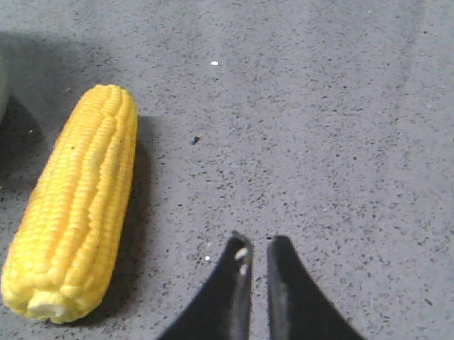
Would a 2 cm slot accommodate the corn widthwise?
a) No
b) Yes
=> a) No
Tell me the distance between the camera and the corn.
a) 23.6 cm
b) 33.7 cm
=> a) 23.6 cm
